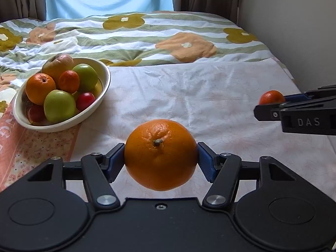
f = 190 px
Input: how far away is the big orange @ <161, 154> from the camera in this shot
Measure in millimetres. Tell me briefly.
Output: Along the camera's viewing axis, the big orange @ <161, 154> is 121 mm out.
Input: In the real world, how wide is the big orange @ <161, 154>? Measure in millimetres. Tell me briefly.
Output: Edge to edge, the big orange @ <161, 154> spans 53 mm.
